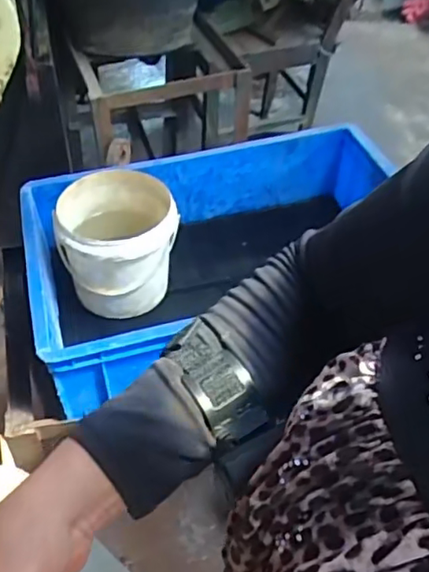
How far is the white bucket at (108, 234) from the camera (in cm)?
83.5
